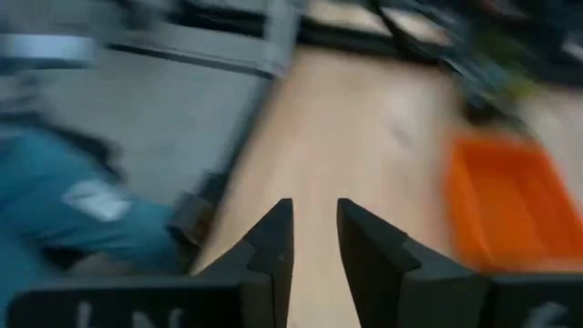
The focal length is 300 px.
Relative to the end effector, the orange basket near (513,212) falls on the right.
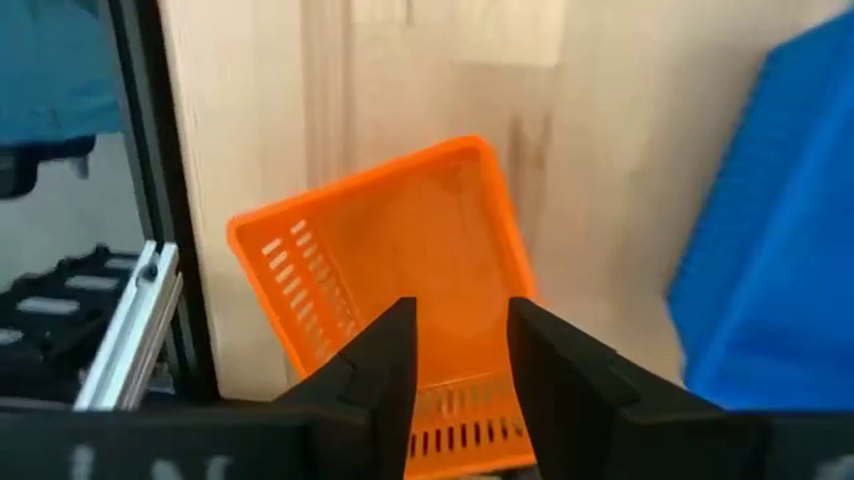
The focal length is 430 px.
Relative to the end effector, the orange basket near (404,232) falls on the left.
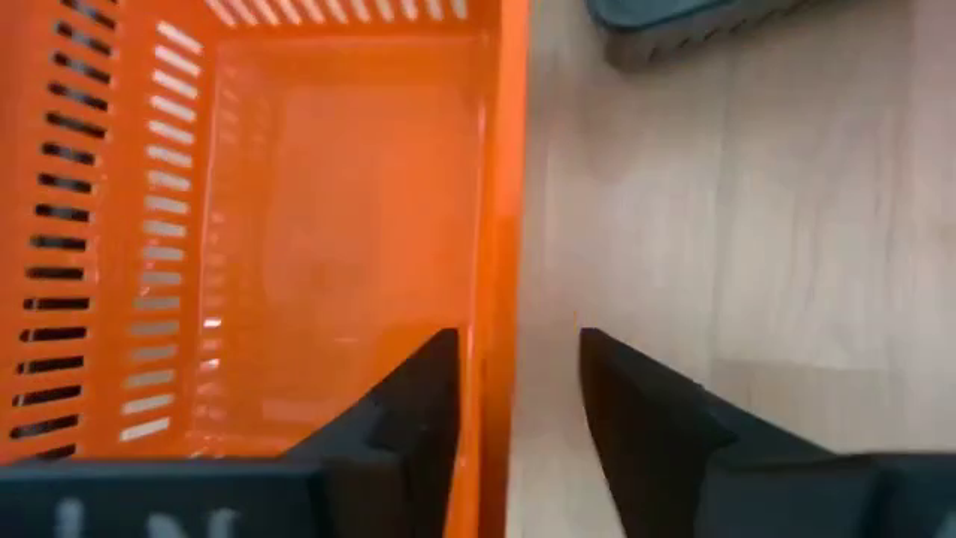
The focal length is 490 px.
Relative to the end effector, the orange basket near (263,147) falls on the left.
